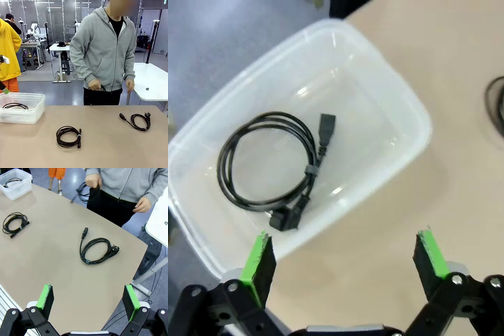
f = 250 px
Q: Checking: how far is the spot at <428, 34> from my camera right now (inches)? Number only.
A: 15.5
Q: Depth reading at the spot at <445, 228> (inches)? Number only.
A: 14.7
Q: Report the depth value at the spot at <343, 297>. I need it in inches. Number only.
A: 14.8
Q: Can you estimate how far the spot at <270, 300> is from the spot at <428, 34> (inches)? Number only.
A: 21.5
